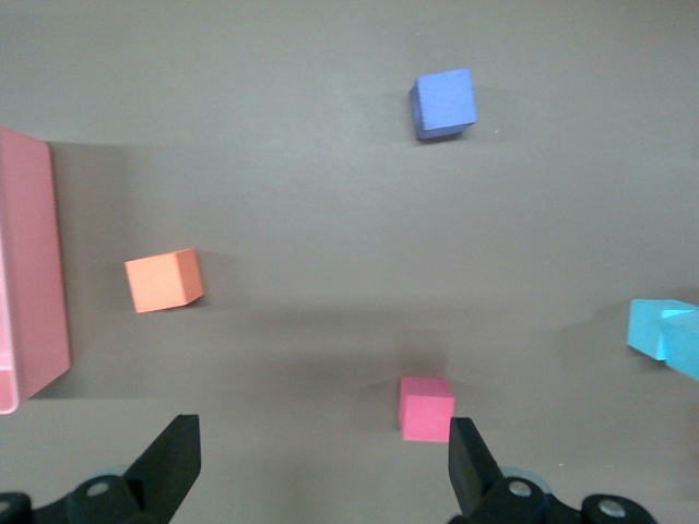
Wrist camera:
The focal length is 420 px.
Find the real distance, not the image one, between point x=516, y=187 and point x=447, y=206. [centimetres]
approx 9.0 cm

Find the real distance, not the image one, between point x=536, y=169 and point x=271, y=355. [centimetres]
approx 41.8 cm

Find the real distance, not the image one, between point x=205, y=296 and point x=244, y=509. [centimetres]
approx 31.1 cm

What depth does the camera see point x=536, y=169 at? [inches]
The depth is 20.9 in.

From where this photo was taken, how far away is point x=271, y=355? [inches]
22.2 in from the camera.

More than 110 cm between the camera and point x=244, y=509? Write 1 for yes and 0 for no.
0

